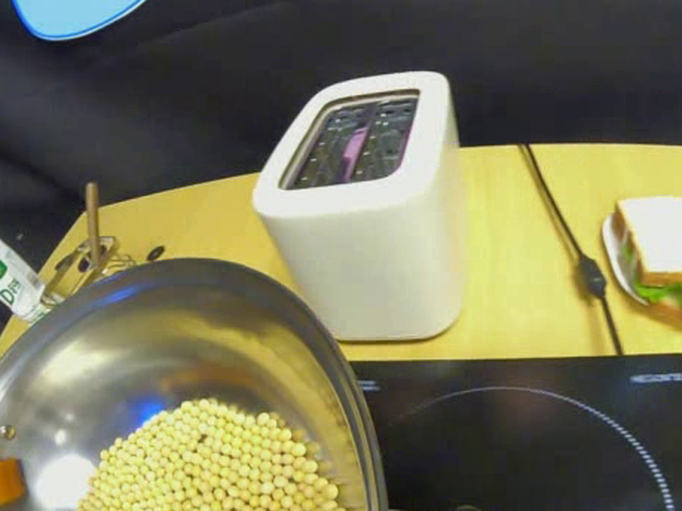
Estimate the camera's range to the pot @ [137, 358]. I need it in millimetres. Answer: 232
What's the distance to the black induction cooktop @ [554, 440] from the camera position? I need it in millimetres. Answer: 235
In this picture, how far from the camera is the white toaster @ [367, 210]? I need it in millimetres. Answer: 287
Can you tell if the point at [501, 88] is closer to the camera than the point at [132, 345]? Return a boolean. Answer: False
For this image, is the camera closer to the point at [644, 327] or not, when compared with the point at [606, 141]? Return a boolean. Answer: True
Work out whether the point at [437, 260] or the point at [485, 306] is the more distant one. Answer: point at [485, 306]
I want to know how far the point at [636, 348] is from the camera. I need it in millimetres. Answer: 307
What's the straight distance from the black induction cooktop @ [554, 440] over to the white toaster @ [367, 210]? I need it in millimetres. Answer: 189
